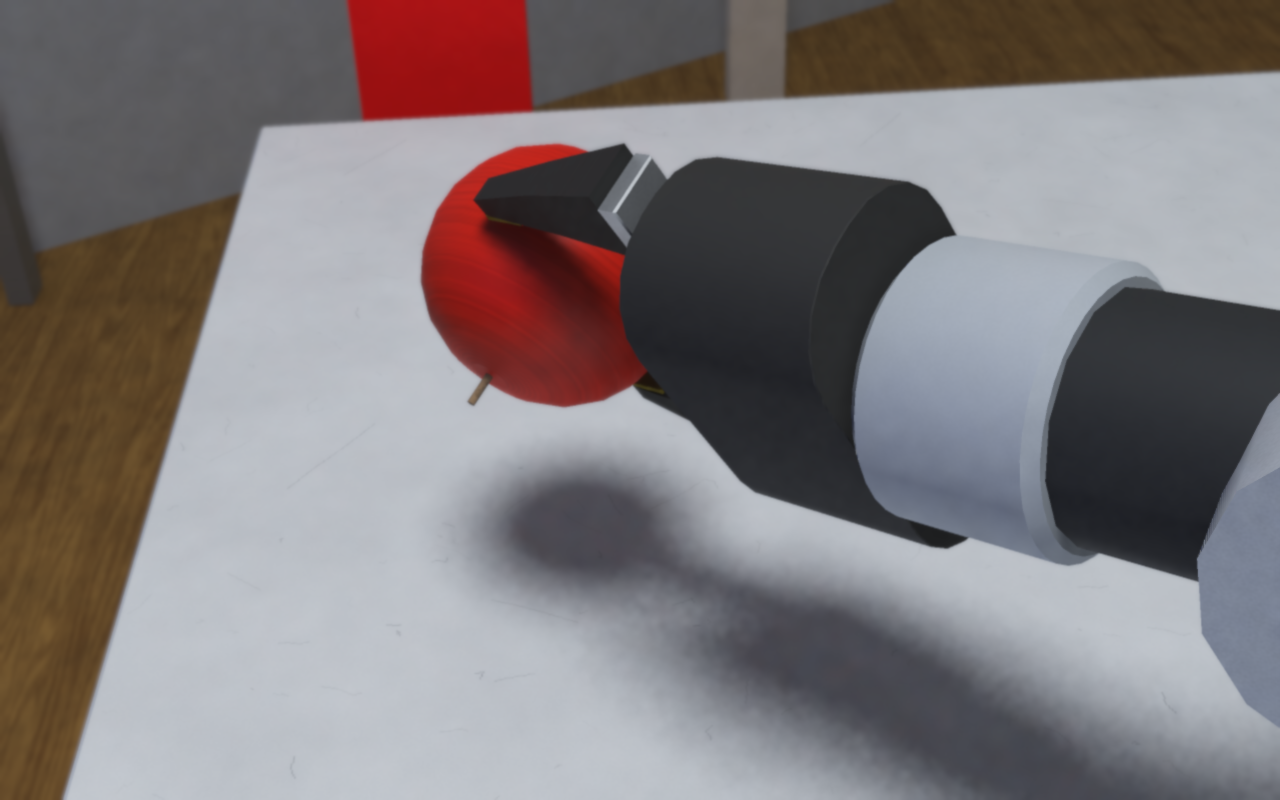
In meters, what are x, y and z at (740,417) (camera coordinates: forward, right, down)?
(0.388, 0.025, 0.004)

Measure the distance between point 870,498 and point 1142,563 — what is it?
73 mm

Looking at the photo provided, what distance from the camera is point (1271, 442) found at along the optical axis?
0.929 feet

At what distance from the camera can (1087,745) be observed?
48.3 cm

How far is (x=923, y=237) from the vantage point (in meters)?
0.368

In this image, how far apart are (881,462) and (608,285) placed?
0.113 meters

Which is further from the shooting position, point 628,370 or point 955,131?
point 955,131

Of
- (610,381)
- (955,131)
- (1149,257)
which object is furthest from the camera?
(955,131)

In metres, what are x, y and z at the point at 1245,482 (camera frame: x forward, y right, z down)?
(0.278, 0.106, 0.014)

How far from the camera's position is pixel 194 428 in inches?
25.07

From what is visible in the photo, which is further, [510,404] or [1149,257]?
[1149,257]

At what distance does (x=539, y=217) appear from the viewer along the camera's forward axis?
16.21 inches

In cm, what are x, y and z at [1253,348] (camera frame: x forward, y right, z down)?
(30.9, 12.0, -1.0)

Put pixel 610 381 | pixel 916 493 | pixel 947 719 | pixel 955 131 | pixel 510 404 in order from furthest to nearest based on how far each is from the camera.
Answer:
pixel 955 131 → pixel 510 404 → pixel 947 719 → pixel 610 381 → pixel 916 493

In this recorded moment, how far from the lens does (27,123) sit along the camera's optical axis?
2554mm

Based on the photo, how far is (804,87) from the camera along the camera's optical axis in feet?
10.365

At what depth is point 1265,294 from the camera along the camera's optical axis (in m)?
0.703

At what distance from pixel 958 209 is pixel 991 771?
14.55 inches

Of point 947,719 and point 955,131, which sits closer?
point 947,719

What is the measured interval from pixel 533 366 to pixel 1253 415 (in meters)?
0.208

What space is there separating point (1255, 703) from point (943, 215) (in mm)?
132

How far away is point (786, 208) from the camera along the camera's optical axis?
1.176ft

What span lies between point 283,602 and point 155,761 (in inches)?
3.05
